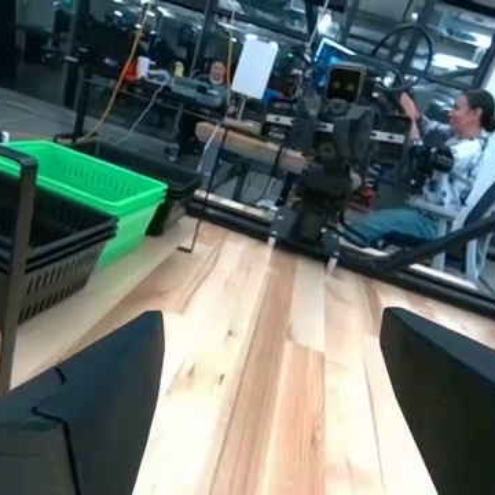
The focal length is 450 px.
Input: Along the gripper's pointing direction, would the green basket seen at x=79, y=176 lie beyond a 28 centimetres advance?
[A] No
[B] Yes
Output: [B] Yes
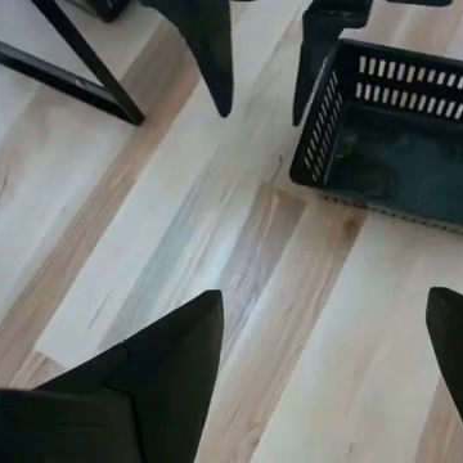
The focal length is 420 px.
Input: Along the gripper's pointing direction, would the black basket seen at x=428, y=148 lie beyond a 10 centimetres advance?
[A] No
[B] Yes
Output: [B] Yes
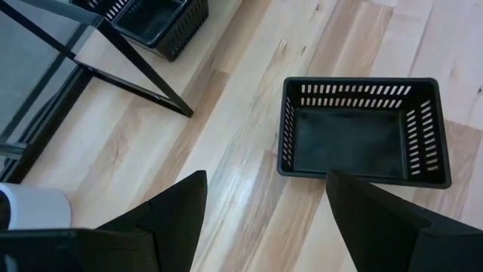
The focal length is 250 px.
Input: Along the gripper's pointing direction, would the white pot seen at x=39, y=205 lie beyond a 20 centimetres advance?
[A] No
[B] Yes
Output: [A] No
